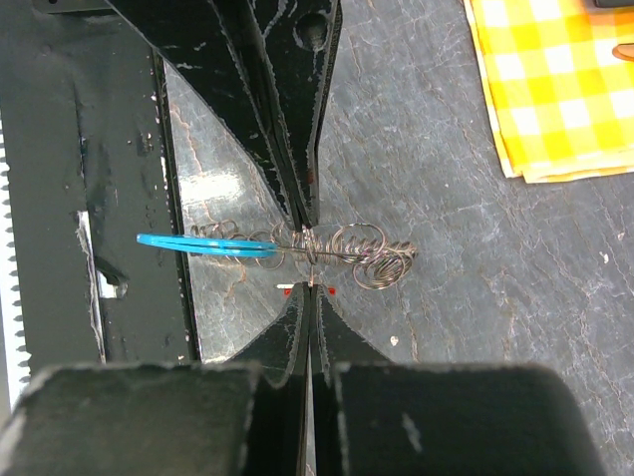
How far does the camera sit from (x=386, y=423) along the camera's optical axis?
31 mm

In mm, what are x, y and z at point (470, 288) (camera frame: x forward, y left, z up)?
(320, -126, -42)

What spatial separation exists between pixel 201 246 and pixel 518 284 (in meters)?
0.27

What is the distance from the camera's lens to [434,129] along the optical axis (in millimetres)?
332

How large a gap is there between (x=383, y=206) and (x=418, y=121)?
8.1 centimetres

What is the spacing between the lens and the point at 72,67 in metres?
0.30

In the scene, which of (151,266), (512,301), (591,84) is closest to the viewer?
(151,266)

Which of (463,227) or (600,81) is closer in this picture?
(463,227)

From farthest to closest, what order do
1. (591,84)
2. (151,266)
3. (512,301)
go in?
(591,84) > (512,301) > (151,266)

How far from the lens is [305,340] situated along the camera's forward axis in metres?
0.09

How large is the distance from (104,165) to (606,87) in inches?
17.18

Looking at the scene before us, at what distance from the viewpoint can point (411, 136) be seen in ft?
1.08

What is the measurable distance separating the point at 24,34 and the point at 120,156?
0.398 feet

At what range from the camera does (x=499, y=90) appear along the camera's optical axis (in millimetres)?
335

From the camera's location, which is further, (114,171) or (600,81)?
(600,81)

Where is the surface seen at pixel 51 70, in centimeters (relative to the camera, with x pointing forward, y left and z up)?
(30.1, 20.7, 13.1)

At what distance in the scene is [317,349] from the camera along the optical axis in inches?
3.45

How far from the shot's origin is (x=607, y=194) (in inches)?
13.51

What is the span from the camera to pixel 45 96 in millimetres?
298

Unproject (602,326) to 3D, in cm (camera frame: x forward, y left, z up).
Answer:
(32.9, -24.3, -7.6)

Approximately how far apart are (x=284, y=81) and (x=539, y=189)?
314 mm

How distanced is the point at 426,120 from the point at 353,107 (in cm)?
6.4

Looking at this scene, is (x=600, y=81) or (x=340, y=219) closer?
(x=340, y=219)
